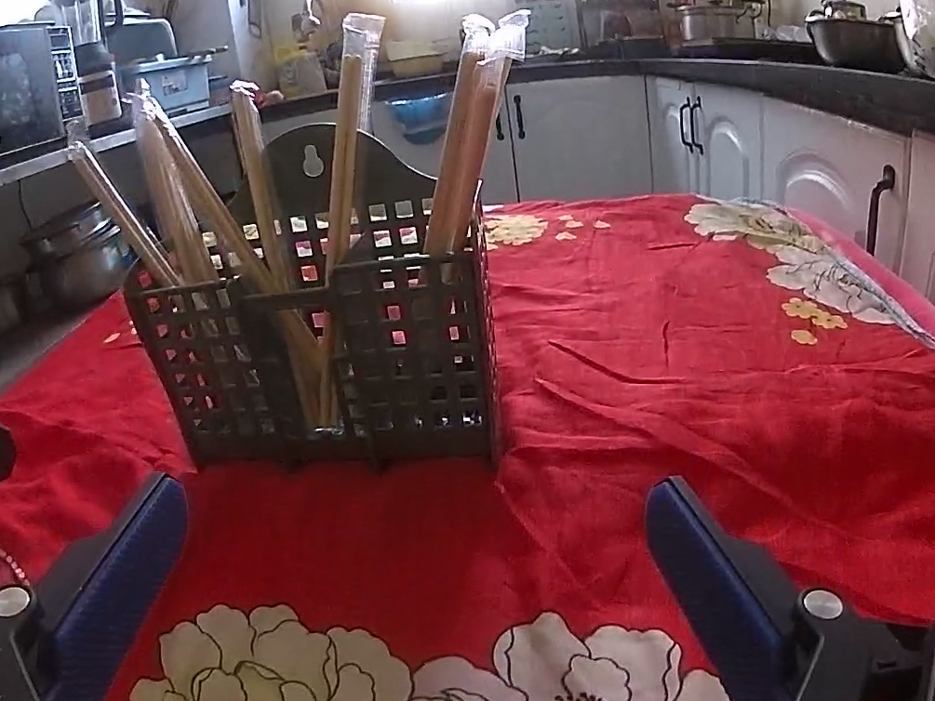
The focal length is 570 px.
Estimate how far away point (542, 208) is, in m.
0.611
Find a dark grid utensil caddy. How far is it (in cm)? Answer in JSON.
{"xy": [413, 365], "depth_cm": 25.7}
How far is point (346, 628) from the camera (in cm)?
19.1
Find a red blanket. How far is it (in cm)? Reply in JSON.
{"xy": [439, 684], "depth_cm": 16.4}
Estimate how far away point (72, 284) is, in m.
1.081
